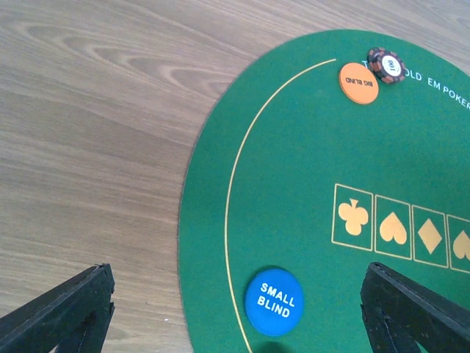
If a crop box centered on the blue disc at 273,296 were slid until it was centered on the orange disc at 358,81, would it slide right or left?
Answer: right
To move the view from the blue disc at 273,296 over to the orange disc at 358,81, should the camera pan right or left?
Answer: right
